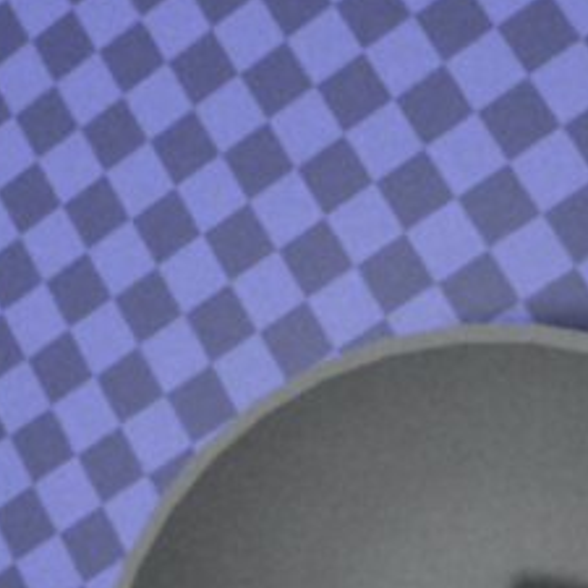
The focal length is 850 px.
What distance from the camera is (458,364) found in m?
0.141

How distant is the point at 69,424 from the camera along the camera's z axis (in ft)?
0.671

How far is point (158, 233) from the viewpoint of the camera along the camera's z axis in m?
0.202

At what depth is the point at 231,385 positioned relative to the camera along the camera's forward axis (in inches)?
7.50

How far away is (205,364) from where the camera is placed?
19.4 cm

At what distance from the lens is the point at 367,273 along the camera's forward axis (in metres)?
0.182

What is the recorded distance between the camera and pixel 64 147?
21.4cm

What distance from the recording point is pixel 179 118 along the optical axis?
204 millimetres

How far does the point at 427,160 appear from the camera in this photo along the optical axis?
0.180 meters
